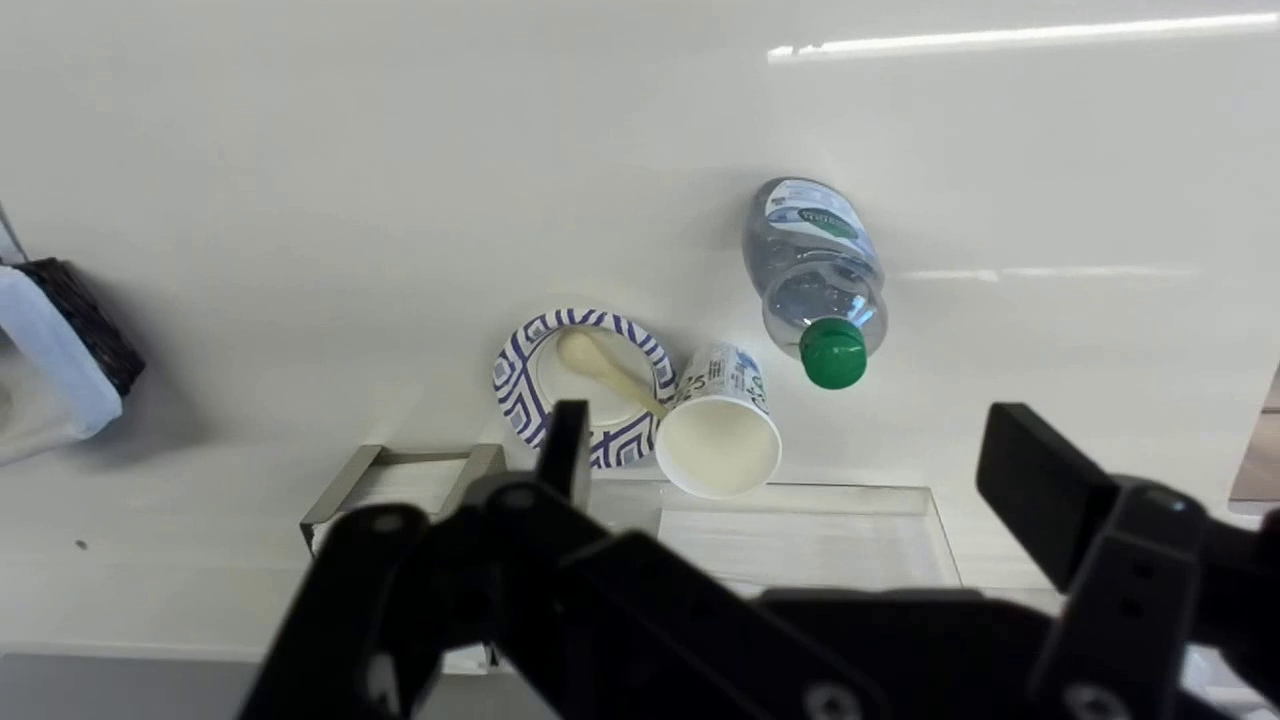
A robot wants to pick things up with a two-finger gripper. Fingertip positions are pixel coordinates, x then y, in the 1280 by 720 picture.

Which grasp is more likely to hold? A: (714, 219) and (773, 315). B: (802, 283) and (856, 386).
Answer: B

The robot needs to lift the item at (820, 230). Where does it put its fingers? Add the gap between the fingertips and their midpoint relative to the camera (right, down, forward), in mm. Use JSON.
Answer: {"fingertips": [[772, 360], [903, 310]], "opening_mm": 71, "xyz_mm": [100, -13, 384]}

